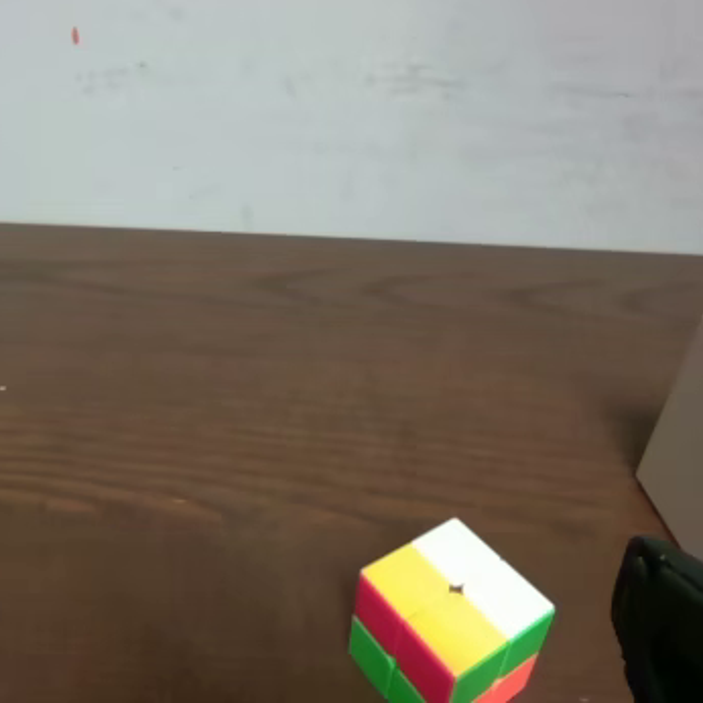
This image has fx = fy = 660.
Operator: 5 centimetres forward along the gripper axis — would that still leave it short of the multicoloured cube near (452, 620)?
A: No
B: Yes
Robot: B
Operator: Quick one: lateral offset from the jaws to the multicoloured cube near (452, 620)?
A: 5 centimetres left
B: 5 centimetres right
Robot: B
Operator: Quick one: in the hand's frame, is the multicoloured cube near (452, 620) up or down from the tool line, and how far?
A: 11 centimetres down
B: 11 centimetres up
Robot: A
